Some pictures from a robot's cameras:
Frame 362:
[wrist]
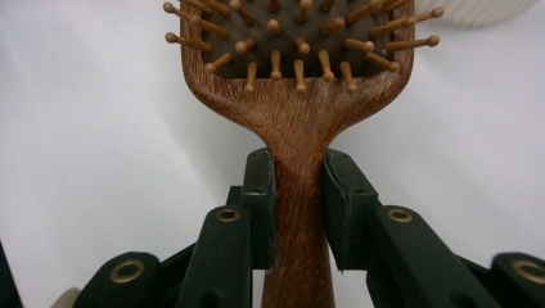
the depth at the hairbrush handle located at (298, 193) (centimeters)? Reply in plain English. Somewhere near 8.3 cm.
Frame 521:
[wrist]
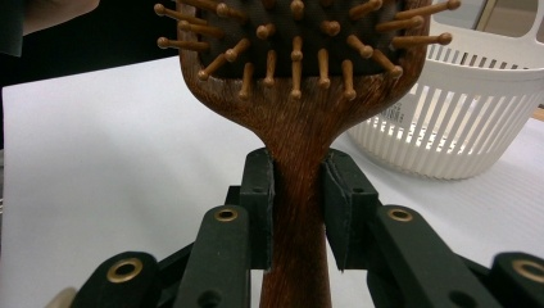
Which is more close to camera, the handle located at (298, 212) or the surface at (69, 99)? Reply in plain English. I'd say the handle located at (298, 212).
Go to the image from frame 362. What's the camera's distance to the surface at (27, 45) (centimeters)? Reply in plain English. I'd say 18.6 cm.
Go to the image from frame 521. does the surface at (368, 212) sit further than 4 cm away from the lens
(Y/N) Y
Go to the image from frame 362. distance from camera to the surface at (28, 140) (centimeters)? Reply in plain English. I'd estimate 16.1 cm.
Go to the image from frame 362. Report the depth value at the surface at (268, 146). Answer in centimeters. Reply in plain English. Depth: 8.6 cm.
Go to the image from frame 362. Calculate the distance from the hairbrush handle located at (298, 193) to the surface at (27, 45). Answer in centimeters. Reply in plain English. Around 21.7 cm, point to point.
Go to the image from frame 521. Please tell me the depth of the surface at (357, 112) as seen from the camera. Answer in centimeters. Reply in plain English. Its depth is about 8.3 cm.
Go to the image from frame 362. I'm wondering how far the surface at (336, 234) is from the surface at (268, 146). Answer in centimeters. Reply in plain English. Approximately 3.2 cm.
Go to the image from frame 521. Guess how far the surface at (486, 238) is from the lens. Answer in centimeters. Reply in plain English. About 19.5 cm from the camera.
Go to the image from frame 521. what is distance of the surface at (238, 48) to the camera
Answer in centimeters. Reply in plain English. Depth: 7.9 cm.
